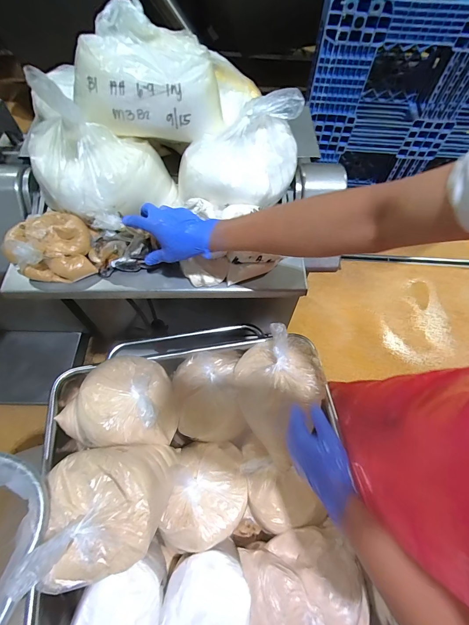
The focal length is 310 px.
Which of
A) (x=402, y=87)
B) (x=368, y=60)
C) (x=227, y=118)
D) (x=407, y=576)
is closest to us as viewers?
(x=407, y=576)

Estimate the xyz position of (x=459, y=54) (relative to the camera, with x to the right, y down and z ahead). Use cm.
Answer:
(99.3, -113.6, 137.2)

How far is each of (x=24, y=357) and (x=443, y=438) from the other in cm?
166.2

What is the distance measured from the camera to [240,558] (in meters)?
0.717

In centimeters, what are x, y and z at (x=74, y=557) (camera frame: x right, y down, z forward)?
(-27.9, 42.8, 54.4)

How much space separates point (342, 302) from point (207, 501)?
1.309 meters

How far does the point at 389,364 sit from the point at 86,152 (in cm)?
152.6

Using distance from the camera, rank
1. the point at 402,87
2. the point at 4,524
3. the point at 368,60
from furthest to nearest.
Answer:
the point at 402,87 > the point at 368,60 > the point at 4,524

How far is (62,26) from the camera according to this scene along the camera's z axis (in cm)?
166.2

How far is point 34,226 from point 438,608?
2.699ft

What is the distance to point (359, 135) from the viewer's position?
65.93 inches

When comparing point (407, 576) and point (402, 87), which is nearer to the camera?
point (407, 576)

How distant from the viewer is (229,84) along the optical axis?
0.719 metres

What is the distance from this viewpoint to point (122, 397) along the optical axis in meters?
0.707

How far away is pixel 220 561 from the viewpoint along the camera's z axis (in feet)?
2.290

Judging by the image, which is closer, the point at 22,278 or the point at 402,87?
the point at 22,278

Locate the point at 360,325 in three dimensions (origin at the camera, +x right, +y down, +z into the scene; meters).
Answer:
(0.677, 0.069, 1.671)

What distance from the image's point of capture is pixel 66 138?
0.547 m

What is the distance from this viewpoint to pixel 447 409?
1.242 ft

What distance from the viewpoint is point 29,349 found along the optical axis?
1.484 m

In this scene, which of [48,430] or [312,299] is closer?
[48,430]

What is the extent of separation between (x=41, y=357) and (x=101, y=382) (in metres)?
0.952

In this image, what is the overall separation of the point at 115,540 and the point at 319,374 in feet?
1.739
